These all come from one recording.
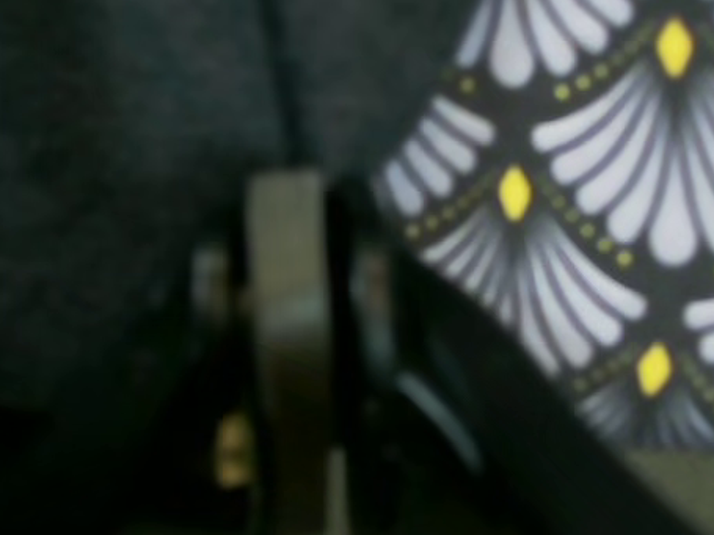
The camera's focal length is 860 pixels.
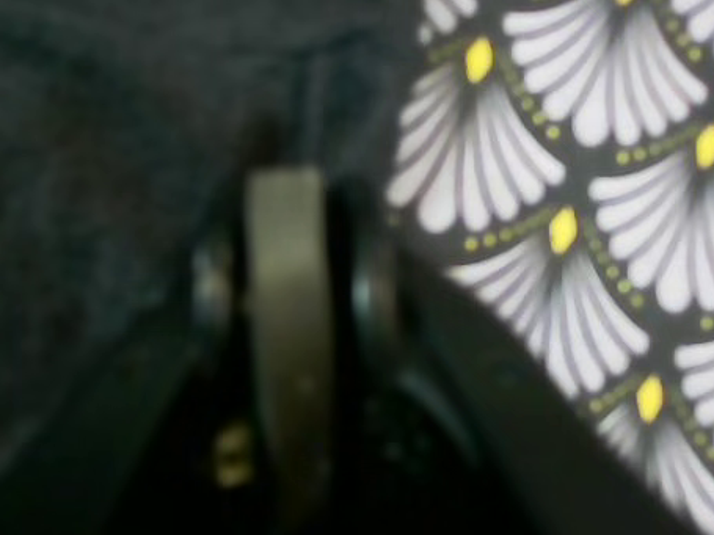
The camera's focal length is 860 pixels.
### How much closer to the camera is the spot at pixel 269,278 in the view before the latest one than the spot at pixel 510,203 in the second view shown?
1.3 inches

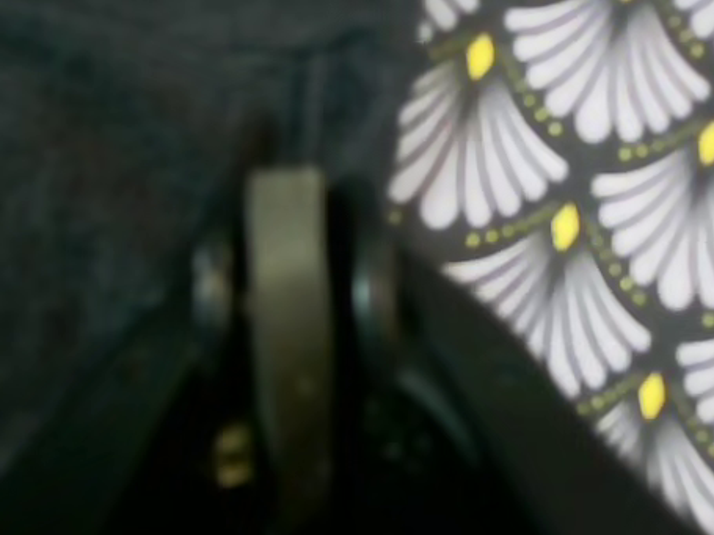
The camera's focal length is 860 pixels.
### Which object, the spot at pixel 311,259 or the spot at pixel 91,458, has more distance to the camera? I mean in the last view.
the spot at pixel 311,259

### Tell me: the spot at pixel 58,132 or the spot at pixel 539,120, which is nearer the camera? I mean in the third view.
the spot at pixel 58,132

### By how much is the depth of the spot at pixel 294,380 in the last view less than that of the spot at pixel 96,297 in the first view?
1.3 inches

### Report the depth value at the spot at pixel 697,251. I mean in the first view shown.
4.2 inches

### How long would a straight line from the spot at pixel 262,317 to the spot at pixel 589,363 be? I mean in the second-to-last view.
2.3 inches

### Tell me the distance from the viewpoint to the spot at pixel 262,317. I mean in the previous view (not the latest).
3.7 inches

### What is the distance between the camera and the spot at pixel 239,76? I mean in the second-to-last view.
4.4 inches

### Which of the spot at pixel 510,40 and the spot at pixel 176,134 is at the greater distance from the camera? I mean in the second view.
the spot at pixel 510,40

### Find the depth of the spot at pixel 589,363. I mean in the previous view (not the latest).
5.1 inches

